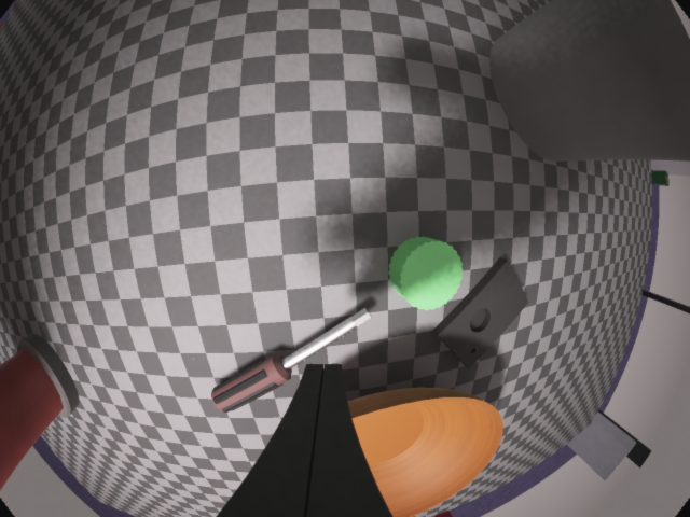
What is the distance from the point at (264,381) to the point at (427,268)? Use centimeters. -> 11.1 centimeters
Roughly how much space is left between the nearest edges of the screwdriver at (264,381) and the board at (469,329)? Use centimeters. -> 5.0 centimeters
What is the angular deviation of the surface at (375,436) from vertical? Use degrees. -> 90°
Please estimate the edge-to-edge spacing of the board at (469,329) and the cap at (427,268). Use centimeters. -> 2.2 centimeters
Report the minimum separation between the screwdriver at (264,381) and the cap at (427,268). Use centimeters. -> 2.0 centimeters
